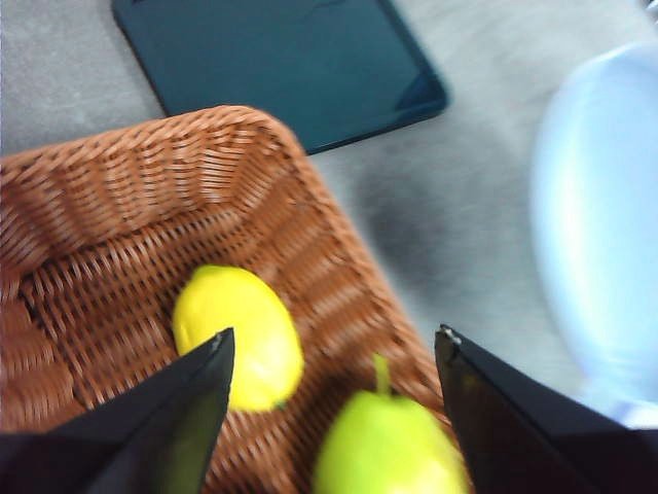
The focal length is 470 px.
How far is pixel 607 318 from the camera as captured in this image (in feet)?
0.817

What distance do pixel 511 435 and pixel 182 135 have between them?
0.232 m

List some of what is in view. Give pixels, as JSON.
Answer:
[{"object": "lemon", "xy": [238, 334]}]

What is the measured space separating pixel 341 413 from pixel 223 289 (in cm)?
8.9

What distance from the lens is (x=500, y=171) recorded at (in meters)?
0.458

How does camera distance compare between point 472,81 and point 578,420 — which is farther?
point 472,81

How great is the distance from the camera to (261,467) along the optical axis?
25.8cm

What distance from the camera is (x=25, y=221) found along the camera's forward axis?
23.3 centimetres

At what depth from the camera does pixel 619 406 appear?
0.410 metres

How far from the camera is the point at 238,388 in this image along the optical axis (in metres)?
0.222

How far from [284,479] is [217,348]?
7.07 inches

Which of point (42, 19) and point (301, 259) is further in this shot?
point (42, 19)

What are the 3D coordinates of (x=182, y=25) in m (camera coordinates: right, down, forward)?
(-0.118, -0.170, 0.359)

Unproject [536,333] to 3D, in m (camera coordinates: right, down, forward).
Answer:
(0.169, 0.073, 0.399)

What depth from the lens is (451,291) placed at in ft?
1.239

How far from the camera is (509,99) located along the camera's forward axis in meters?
0.510

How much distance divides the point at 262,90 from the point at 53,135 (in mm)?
150

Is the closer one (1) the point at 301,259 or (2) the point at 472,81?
(1) the point at 301,259
